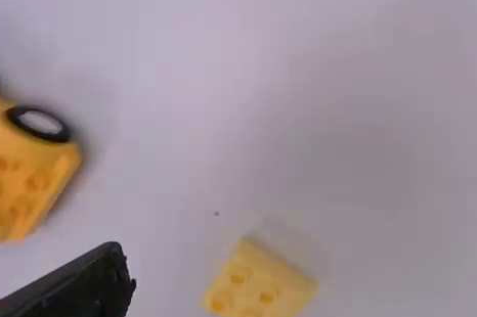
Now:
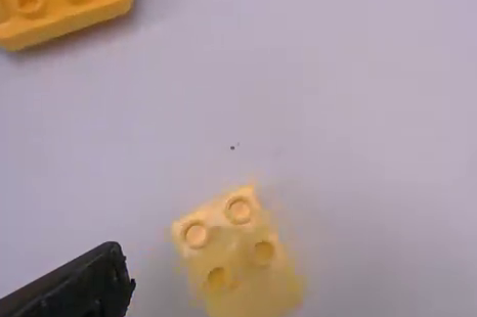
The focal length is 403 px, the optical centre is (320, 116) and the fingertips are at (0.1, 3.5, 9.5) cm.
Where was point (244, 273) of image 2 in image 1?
[264, 311]
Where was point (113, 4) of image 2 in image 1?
[67, 171]
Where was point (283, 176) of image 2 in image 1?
[262, 217]
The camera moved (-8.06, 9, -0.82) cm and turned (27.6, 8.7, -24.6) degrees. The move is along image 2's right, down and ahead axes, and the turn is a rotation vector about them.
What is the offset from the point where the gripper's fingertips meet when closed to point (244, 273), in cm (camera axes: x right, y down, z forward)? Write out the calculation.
In image 1: (264, 311)
Lens distortion: small
Without the rotation = (264, 311) rotated by (-27.6, -8.7, 24.6) degrees = (-21, 584)
Shift in y = 584 - 273 = 311 px
Pixels from centre = 584 - 116 = 468 px
Depth = (focal length * move down - pixels from centre * move ahead) / shift = (403 * 9 - 468 * (-0.82)) / 311 = (3627 - (-383.76)) / 311 = 4010.76 / 311 = 12.9 cm
Right of the camera = (x - centre x) * depth / focal length = (244 - 320) * 12.9 / 403 = -2.4 cm
Down from the camera = (y - centre y) * depth / focal length = (273 - 116) * 12.9 / 403 = 5.0 cm
Offset = (right, down, depth) - fingertips = (-2.4, 5.0, 12.9) - (0.1, 3.5, 9.5) = (-2.5, 1.5, 3.4) cm
Between the fingers? no
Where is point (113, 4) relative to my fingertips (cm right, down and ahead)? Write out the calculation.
In image 1: (67, 171)
Lens distortion: small
Without the rotation = (67, 171) rotated by (-27.6, -8.7, 24.6) degrees = (-119, 245)
Shift in y = 245 - 4 = 241 px
Pixels from centre = 245 - 116 = 129 px
Depth = (focal length * move down - pixels from centre * move ahead) / shift = (403 * 9 - 129 * (-0.82)) / 241 = (3627 - (-105.78)) / 241 = 3732.78 / 241 = 15.5 cm
Right of the camera ~ -8.1 cm
Down from the camera ~ -4.4 cm
Offset = (right, down, depth) - fingertips = (-8.1, -4.4, 15.5) - (0.1, 3.5, 9.5) = (-8.2, -7.9, 6.0) cm
Between the fingers? no
